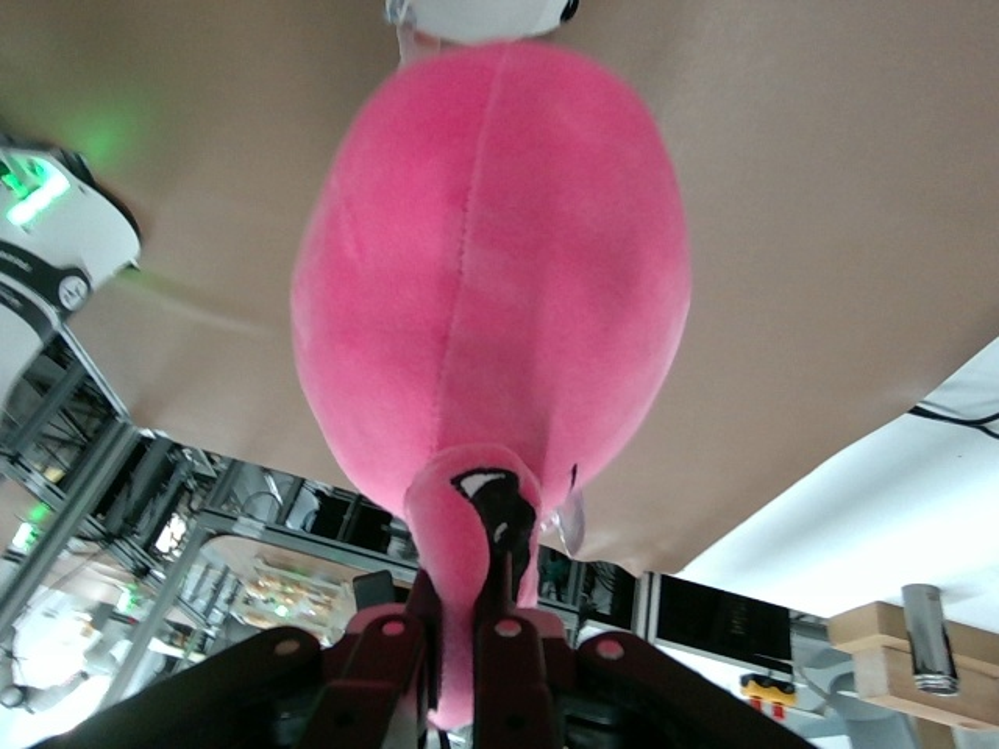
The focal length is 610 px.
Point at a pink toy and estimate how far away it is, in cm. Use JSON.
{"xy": [490, 295], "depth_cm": 16.1}
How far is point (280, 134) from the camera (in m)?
0.586
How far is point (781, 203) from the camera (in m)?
0.526
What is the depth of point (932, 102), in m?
0.432
